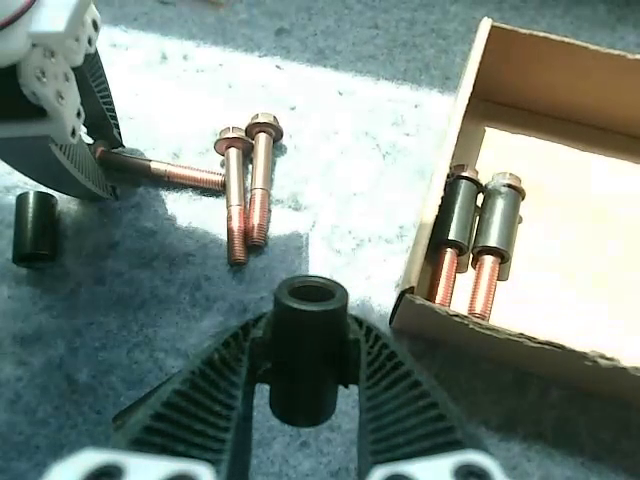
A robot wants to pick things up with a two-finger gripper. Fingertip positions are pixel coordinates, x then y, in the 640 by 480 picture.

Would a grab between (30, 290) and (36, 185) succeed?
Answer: Yes

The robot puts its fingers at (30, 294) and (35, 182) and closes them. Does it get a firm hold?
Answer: Yes

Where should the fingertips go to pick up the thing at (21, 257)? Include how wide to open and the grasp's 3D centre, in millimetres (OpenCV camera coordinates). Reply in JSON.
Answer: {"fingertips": [[40, 302], [43, 173]], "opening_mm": 72, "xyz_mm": [-140, -4, 218]}

